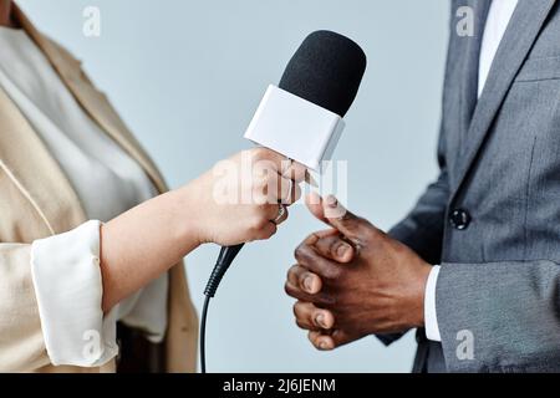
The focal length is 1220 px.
Width of the white shirt cuff at (x=74, y=299) please. -> 2.4 inches
How long do you think the white shirt cuff at (x=74, y=299) is? -> 4.9 inches
How far off is the white shirt cuff at (x=74, y=299) from whoever took this picture? -> 44.4 inches
